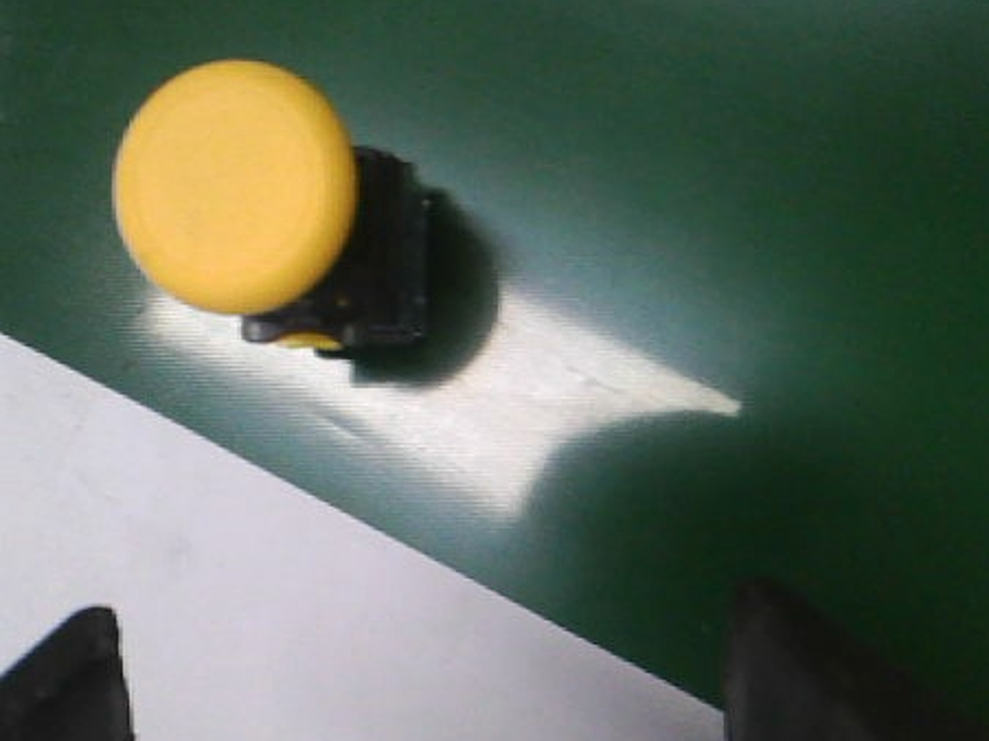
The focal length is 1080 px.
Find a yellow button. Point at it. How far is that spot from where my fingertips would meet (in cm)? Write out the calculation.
Where the fingertips would meet: at (442, 680), depth ≈ 11.7 cm
Yellow button: at (233, 167), depth ≈ 15.4 cm
Forward = object depth - fingertip depth = 15.4 - 11.7 = 3.7 cm
Right of the fingertips ≈ -2.9 cm
Down from the fingertips ≈ -6.3 cm
Distance = √(forward² + right² + down²) = √(3.7² + (-2.9)² + (-6.3)²) = 7.9 cm
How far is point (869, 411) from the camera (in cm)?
21.1
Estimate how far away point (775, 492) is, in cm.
21.4
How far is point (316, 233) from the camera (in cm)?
15.2
